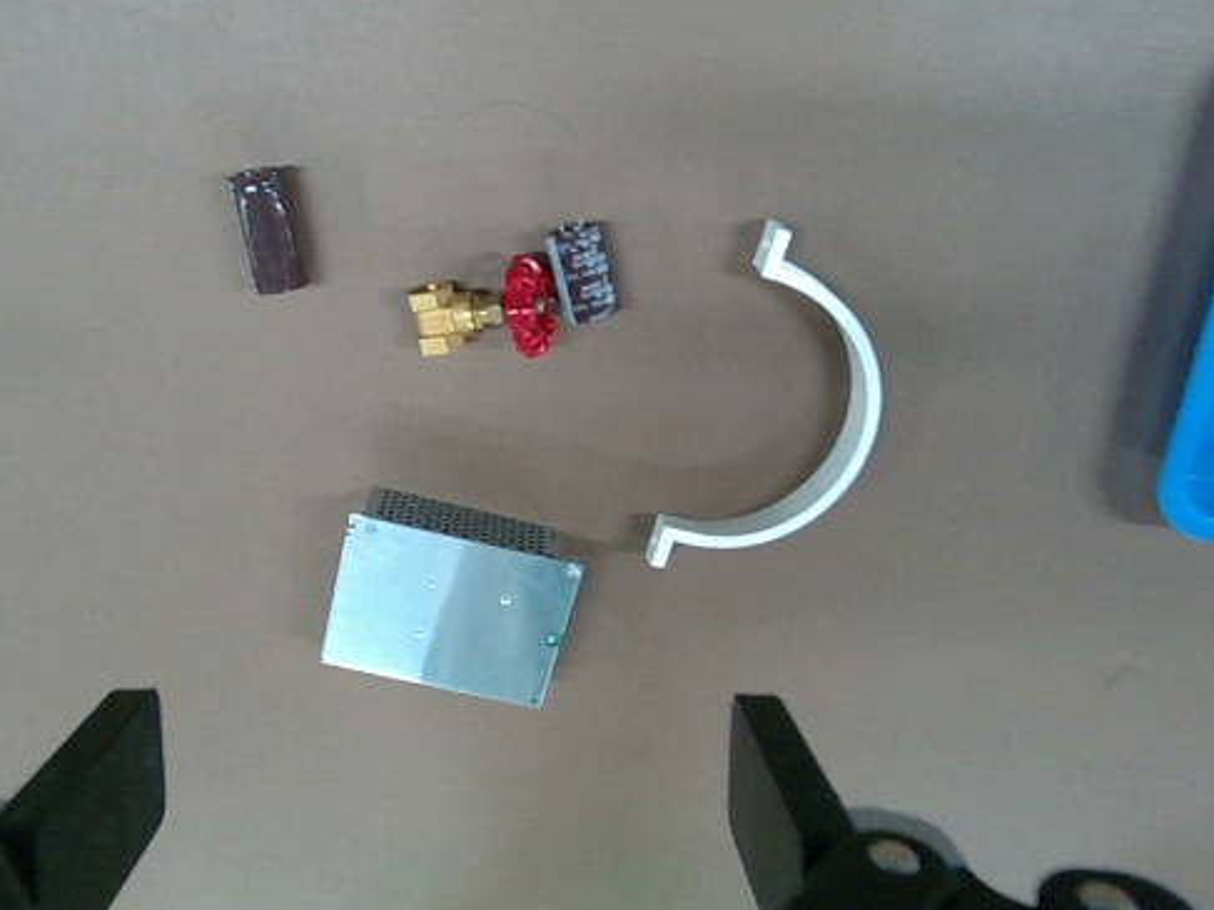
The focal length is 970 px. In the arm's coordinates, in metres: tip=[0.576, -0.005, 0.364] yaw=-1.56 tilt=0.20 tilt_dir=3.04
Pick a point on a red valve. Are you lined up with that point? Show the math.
Red valve: at (529, 282)
Where the gripper would land: (500, 311)
Gap right in the picture ~ 0.015 m
Gap up in the picture ~ 0.018 m
Picture right, in the arm's axes = (cos(yaw), sin(yaw)) = (cos(-1.56), sin(-1.56)) = (0.011, -1.000)
Picture up, in the arm's axes = (-sin(yaw), cos(yaw)) = (1.000, 0.011)
Move = gap right * picture right + gap up * picture up = 0.015 * (0.011, -1.000) + 0.018 * (1.000, 0.011) = (0.018, -0.015) m
Goal = tip + move = (0.576, -0.005) + (0.018, -0.015) = (0.594, -0.020) m
Distance to move = sqrt(0.018**2 + (-0.015)**2) = 0.023 m
Lined up (within 0.02 m)? 0.023 >= 0.02, so no
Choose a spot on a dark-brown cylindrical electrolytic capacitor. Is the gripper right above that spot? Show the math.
Dark-brown cylindrical electrolytic capacitor: at (262, 190)
Where the gripper would land: (500, 311)
Gap right in the picture ~ -0.116 m
Gap up in the picture ~ 0.063 m
Picture right, in the arm's axes = (cos(yaw), sin(yaw)) = (cos(-1.56), sin(-1.56)) = (0.011, -1.000)
Picture up, in the arm's axes = (-sin(yaw), cos(yaw)) = (1.000, 0.011)
Move = gap right * picture right + gap up * picture up = -0.116 * (0.011, -1.000) + 0.063 * (1.000, 0.011) = (0.062, 0.117) m
Goal = tip + move = (0.576, -0.005) + (0.062, 0.117) = (0.638, 0.112) m
Distance to move = sqrt(0.062**2 + 0.117**2) = 0.132 m
Lined up (within 0.02 m)? 0.132 >= 0.02, so no
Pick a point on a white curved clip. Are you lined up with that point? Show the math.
White curved clip: at (833, 477)
Where the gripper would land: (500, 311)
Gap right in the picture ~ 0.180 m
Gap up in the picture ~ -0.096 m
Picture right, in the arm's axes = (cos(yaw), sin(yaw)) = (cos(-1.56), sin(-1.56)) = (0.011, -1.000)
Picture up, in the arm's axes = (-sin(yaw), cos(yaw)) = (1.000, 0.011)
Move = gap right * picture right + gap up * picture up = 0.180 * (0.011, -1.000) + (-0.096) * (1.000, 0.011) = (-0.094, -0.181) m
Goal = tip + move = (0.576, -0.005) + (-0.094, -0.181) = (0.482, -0.186) m
Distance to move = sqrt((-0.094)**2 + (-0.181)**2) = 0.204 m
Lined up (within 0.02 m)? 0.204 >= 0.02, so no
